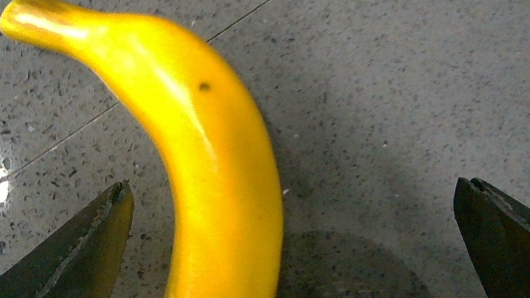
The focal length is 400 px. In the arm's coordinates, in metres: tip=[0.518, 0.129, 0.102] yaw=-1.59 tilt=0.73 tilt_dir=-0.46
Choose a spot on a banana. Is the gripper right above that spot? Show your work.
Banana: at (185, 95)
Where the gripper would land: (254, 183)
Error right in the picture ≈ -0.021 m
Error up in the picture ≈ 0.026 m
Picture right, in the arm's axes = (cos(yaw), sin(yaw)) = (cos(-1.59), sin(-1.59)) = (-0.019, -1.000)
Picture up, in the arm's axes = (-sin(yaw), cos(yaw)) = (1.000, -0.019)
Move = error right * picture right + error up * picture up = -0.021 * (-0.019, -1.000) + 0.026 * (1.000, -0.019) = (0.026, 0.021) m
New position = tip + move = (0.518, 0.129) + (0.026, 0.021) = (0.544, 0.150) m
Length of the move = sqrt(0.026^2 + 0.021^2) = 0.033 m
Lined up (within 0.02 m)? 0.033 >= 0.02, so no
